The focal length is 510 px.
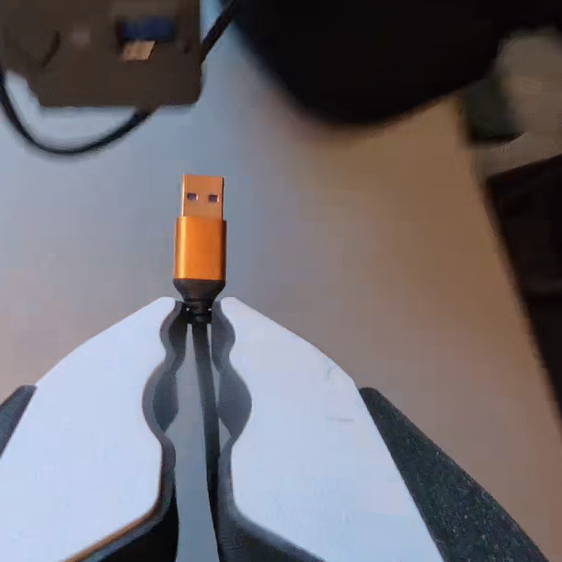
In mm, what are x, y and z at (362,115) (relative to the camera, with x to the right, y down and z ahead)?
(37, -82, 279)

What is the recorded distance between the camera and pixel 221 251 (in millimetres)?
138

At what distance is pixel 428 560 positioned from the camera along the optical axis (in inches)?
2.60

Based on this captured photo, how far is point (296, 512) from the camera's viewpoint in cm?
7.0

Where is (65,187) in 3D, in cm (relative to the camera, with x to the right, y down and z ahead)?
(-9.3, -3.9, 20.9)

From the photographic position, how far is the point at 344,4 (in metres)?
0.293

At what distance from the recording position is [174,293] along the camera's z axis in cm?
20.4

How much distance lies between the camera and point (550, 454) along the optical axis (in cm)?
23.0

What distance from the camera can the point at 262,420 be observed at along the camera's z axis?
0.086 meters

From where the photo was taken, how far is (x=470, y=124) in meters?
0.407

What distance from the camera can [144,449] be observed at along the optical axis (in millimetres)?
77
